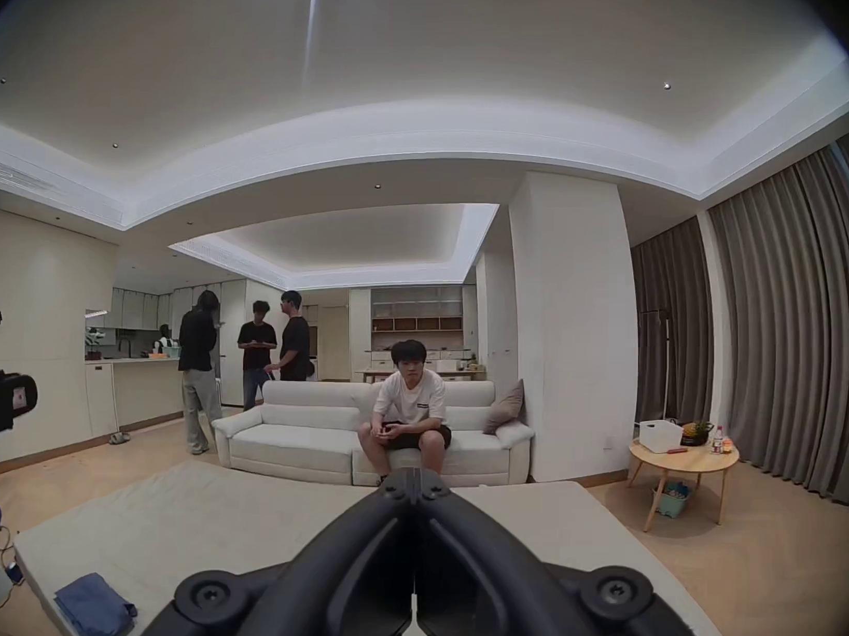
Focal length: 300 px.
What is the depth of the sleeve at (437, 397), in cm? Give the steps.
True size ≈ 26.3 cm
Edges: (437, 378), (437, 418)
Apparent size = 418 - 378 = 40 px
Distance from the camera = focal length · true size / apparent size = 300 · 26.3 / 40 = 197.2 cm
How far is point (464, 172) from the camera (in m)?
1.94
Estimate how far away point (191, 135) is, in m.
1.47
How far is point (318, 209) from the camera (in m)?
2.50
